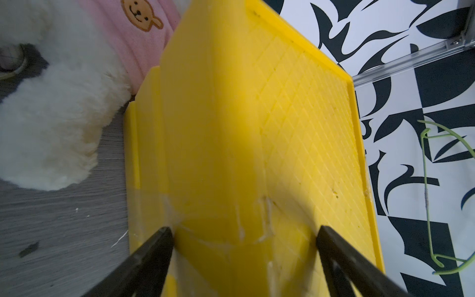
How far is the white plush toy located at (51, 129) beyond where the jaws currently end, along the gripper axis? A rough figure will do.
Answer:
About 6 cm
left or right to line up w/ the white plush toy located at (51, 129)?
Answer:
Left
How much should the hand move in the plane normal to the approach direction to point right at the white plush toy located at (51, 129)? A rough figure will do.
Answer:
Left: 15 cm, up: 4 cm
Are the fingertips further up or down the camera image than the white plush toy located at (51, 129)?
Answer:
Down
